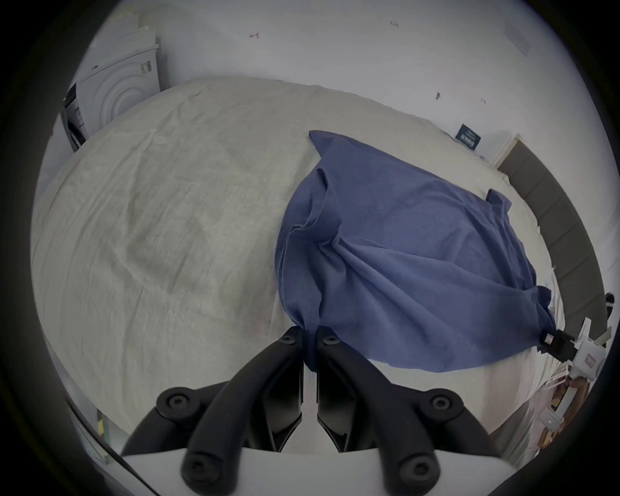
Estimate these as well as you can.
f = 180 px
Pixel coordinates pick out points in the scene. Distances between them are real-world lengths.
The straight-line distance between pixel (296, 317) and pixel (253, 195) is 13.8 cm.
The distance from pixel (249, 198) to pixel (382, 293) is 16.9 cm.
Seen from the camera, pixel (471, 227) lies at a depth of 23.5 cm.
The Euclidean distance from pixel (471, 227) to pixel (203, 265) measures 38.9 cm.
From where the picture was taken, pixel (203, 265) is about 14.6 cm away.
In the comparison between pixel (287, 403) and pixel (253, 195), the closer to the camera is pixel (287, 403).
In the depth comparison of pixel (249, 198) and pixel (382, 293), the closer one is pixel (382, 293).
From where the picture was taken, pixel (296, 317) is about 13.2 cm away.
